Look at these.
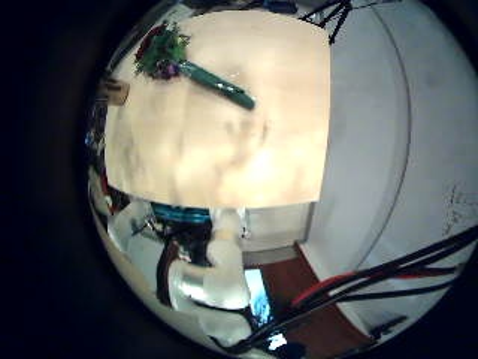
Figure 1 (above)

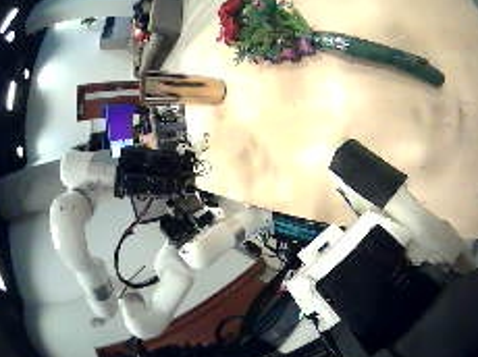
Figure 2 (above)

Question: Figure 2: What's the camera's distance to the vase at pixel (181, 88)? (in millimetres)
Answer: about 415 millimetres

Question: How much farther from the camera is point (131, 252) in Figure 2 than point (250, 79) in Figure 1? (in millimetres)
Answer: 1365 millimetres

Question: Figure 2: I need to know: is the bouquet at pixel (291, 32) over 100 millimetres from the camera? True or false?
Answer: true

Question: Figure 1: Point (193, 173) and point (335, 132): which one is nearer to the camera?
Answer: point (193, 173)

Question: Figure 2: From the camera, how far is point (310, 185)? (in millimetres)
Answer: about 384 millimetres

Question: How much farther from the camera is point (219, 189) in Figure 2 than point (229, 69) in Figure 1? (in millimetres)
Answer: 467 millimetres

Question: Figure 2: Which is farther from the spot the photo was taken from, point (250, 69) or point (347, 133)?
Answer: point (250, 69)

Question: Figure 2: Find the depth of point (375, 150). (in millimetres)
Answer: about 245 millimetres

